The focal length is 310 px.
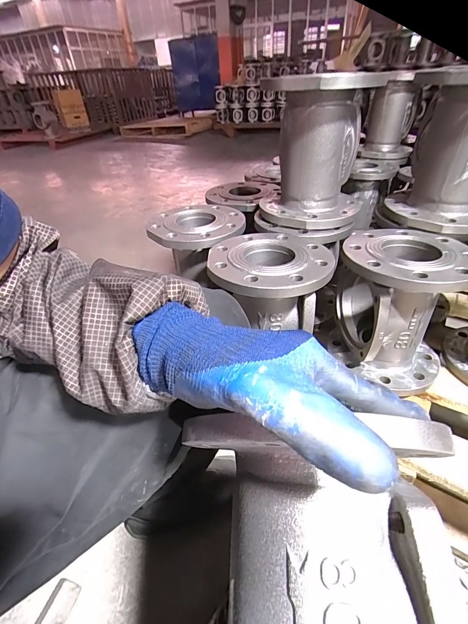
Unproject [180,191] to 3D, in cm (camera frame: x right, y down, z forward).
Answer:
(-35.1, -78.6, 201.4)

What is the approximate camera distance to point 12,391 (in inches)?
10.33

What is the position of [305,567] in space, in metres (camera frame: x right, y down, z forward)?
(0.039, 0.139, 0.168)

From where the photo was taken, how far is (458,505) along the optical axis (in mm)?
507

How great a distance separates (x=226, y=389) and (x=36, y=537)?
230mm

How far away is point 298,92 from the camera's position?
43.7 centimetres

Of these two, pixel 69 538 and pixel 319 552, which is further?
pixel 69 538

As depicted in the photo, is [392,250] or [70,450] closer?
[70,450]

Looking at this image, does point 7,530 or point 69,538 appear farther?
point 69,538

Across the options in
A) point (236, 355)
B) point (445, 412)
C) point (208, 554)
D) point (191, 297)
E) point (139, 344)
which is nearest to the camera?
point (236, 355)

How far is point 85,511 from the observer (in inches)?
10.60

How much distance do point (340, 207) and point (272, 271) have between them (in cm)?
25.0

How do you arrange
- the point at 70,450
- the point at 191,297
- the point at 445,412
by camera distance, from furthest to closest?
1. the point at 445,412
2. the point at 70,450
3. the point at 191,297

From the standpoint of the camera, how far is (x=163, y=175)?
2344 millimetres

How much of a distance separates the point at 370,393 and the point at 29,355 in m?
0.243

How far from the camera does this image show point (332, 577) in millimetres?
165

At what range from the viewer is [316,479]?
0.188 meters

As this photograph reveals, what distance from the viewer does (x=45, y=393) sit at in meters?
0.259

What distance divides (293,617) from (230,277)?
0.335 metres

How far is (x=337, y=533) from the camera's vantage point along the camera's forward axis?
17.5cm

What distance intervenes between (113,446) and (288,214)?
0.469 meters

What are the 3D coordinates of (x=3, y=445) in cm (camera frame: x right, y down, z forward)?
(-18.5, 10.7, 24.7)

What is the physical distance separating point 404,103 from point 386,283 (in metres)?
0.793
